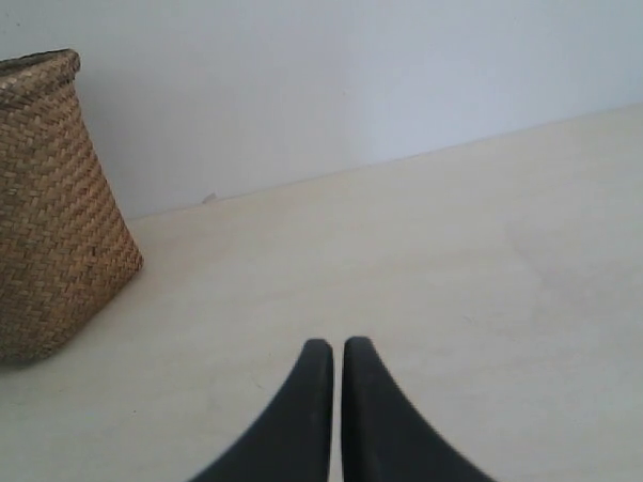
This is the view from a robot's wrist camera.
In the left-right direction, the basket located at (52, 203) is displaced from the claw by 25.1cm to the left.
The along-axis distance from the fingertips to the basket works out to 35.5cm.
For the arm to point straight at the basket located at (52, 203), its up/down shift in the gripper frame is 6.8cm down.
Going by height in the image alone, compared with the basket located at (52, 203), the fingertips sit lower.
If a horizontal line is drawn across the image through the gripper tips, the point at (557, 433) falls below it.
